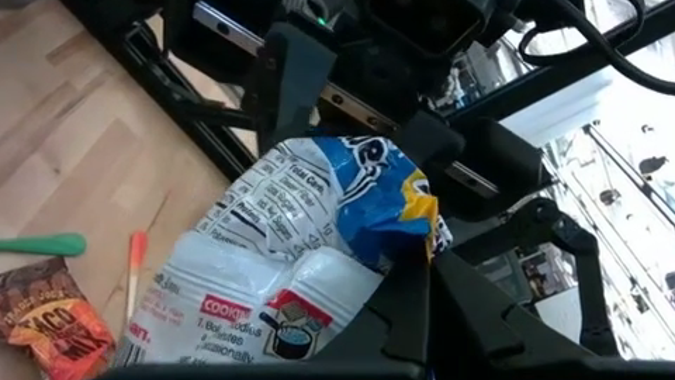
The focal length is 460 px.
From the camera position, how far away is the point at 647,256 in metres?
3.864

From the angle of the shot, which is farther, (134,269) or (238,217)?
(134,269)

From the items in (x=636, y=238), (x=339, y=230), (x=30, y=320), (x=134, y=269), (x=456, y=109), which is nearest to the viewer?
(x=339, y=230)

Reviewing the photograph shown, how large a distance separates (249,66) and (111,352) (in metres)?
0.258

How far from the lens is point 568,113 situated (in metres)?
4.107

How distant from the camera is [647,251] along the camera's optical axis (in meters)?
3.876

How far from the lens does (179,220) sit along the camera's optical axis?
0.548 metres

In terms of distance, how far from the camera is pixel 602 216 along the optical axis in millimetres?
4220

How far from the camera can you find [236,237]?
10.8 centimetres

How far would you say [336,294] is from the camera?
3.87 inches

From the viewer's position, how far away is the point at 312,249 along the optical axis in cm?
10.5

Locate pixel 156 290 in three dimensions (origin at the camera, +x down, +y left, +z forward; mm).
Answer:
(22, 40, 105)

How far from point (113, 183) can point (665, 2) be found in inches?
27.73

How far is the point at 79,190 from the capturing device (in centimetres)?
44.5

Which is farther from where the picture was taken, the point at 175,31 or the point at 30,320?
the point at 30,320

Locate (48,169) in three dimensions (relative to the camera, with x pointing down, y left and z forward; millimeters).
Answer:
(-18, 254, 426)

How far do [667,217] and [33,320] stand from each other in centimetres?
457.9

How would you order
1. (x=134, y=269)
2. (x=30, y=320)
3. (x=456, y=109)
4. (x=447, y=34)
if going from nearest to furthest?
(x=447, y=34) → (x=30, y=320) → (x=134, y=269) → (x=456, y=109)

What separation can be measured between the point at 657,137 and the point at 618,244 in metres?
1.057

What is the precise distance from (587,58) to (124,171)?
23.11 inches

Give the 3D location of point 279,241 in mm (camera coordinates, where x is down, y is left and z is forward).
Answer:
(12, 13, 107)

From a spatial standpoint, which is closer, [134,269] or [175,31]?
[175,31]

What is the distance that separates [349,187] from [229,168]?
1.930 feet
